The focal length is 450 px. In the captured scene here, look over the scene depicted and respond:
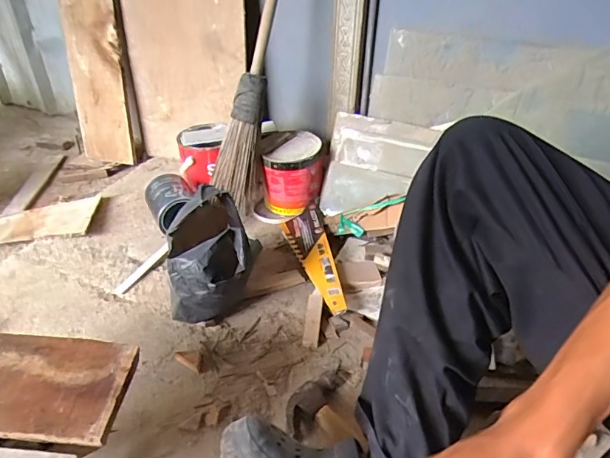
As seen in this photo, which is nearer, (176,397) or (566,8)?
(176,397)

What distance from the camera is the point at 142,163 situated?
1.344 metres

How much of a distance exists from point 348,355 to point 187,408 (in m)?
0.281

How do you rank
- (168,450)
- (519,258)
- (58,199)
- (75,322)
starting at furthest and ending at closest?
1. (58,199)
2. (75,322)
3. (168,450)
4. (519,258)

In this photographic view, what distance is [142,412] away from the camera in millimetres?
710

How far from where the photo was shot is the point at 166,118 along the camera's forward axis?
4.125 feet

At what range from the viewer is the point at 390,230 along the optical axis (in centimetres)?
100.6

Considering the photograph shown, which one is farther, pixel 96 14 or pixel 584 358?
pixel 96 14

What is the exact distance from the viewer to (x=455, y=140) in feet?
1.607

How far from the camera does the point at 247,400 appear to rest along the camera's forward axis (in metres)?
0.729

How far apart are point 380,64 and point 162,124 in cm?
62.3

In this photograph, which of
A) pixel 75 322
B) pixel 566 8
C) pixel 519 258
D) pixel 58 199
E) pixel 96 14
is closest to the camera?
pixel 519 258

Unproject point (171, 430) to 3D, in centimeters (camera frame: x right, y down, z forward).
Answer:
(-20.0, 30.2, 68.1)

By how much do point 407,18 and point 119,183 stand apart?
2.836ft

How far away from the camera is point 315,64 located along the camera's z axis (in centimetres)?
129.5

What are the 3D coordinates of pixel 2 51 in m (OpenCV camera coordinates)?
(-1.000, -0.587, 1.502)

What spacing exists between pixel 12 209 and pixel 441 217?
1.127 m

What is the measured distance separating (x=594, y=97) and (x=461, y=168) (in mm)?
612

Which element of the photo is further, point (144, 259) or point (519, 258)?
point (144, 259)

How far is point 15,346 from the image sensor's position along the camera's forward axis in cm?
55.0

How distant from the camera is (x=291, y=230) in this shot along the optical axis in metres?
1.033

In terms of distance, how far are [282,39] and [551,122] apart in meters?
0.630

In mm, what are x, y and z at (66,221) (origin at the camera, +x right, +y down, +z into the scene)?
(-564, -17, 1076)
